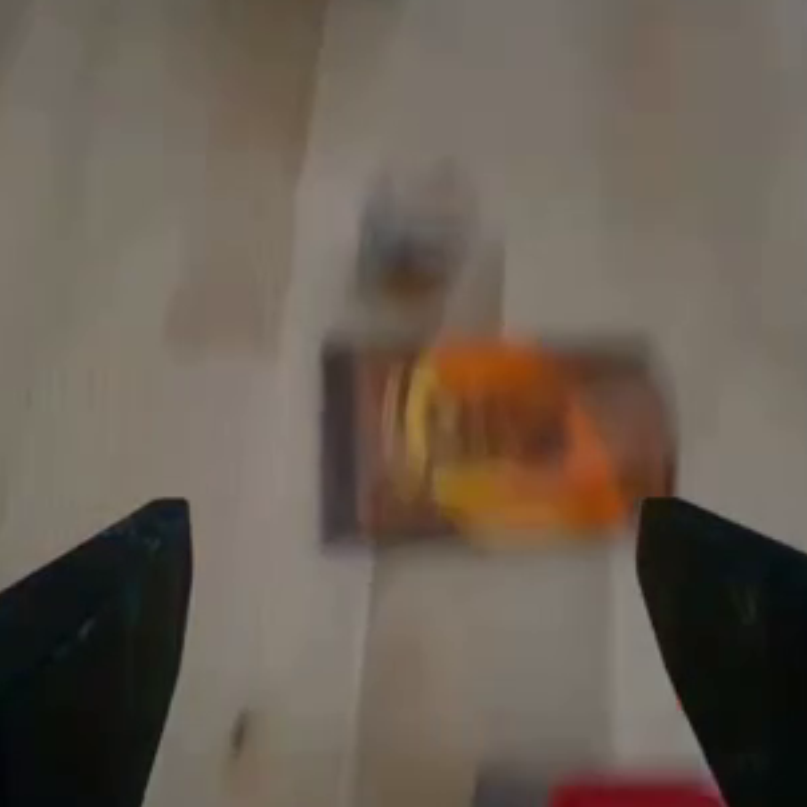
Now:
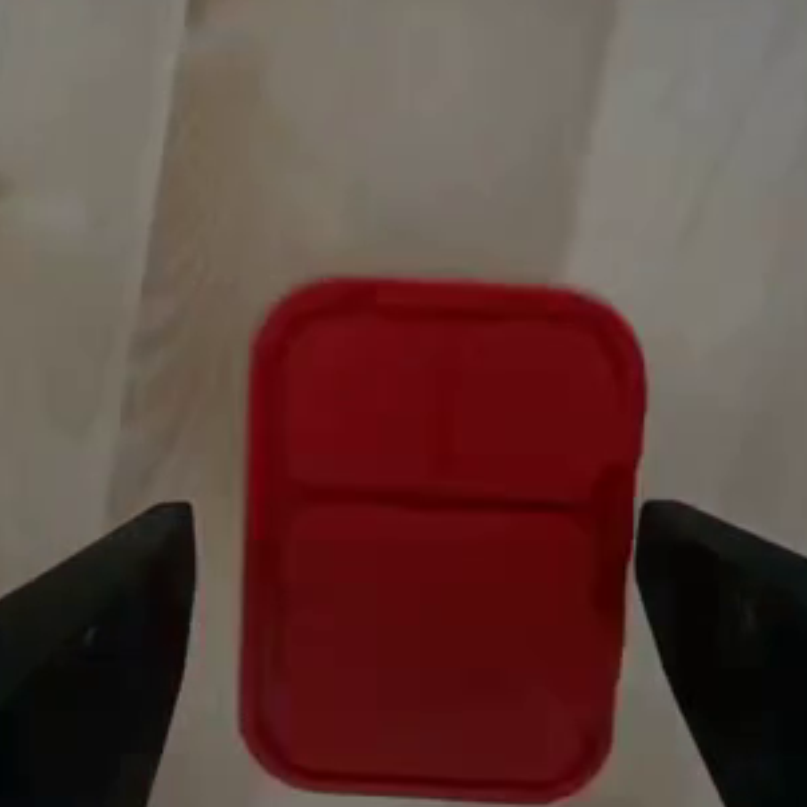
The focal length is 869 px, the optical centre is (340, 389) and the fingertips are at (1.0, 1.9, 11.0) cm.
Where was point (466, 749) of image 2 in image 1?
out of view
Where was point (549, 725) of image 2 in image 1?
out of view
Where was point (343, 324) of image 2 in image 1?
out of view
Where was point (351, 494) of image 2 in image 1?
out of view
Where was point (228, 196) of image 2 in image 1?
[403, 715]
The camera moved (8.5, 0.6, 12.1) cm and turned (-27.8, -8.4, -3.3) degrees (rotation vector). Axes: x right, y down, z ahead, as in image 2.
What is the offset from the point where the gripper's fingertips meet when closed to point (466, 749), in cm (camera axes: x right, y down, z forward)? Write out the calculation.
In image 1: out of view, so can't triangulate
Depth ≈ 10.6 cm
Right of the camera = (x − centre x) × depth ÷ focal length = (466 − 340) × 10.6 ÷ 869 = 1.5 cm
Down from the camera = (y − centre y) × depth ÷ focal length = (749 − 389) × 10.6 ÷ 869 = 4.4 cm
Offset = (right, down, depth) − fingertips = (1.5, 4.4, 10.6) − (1.0, 1.9, 11.0) = (0.5, 2.5, -0.4) cm
Would closing now pinch that exact spot? no
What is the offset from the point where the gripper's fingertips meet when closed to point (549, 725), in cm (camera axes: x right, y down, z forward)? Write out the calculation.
In image 1: out of view, so can't triangulate
Depth ≈ 10.6 cm
Right of the camera = (x − centre x) × depth ÷ focal length = (549 − 340) × 10.6 ÷ 869 = 2.5 cm
Down from the camera = (y − centre y) × depth ÷ focal length = (725 − 389) × 10.6 ÷ 869 = 4.1 cm
Offset = (right, down, depth) − fingertips = (2.5, 4.1, 10.6) − (1.0, 1.9, 11.0) = (1.5, 2.2, -0.4) cm
Would closing now pinch that exact spot? no
